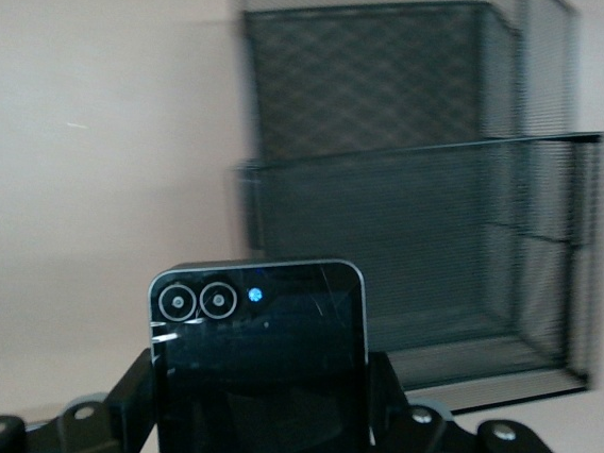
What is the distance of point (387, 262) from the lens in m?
0.44

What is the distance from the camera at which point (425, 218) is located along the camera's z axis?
1.427 feet

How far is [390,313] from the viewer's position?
1.474 feet

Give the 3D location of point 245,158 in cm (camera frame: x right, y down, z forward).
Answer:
(-5.6, -6.6, 40.3)

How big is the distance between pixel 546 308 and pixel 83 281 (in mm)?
430

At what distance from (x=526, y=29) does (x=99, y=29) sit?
1.231 feet

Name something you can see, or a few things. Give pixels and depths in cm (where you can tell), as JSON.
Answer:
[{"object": "mesh basket", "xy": [410, 173]}, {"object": "black flip phone", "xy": [259, 370], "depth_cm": 14.5}]

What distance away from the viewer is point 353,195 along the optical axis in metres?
0.42

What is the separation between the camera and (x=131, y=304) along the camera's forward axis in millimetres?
416

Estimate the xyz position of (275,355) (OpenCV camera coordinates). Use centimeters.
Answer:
(-0.9, 4.5, 14.5)

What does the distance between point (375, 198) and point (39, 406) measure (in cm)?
41.0

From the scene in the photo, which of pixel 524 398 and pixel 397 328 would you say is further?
pixel 397 328

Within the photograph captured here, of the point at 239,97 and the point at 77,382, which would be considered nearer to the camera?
the point at 239,97

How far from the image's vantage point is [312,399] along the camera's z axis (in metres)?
0.15

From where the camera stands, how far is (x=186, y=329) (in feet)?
0.47

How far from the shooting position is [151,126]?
1.265 ft

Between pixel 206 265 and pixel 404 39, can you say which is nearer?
pixel 206 265

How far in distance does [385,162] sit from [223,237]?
0.18 meters
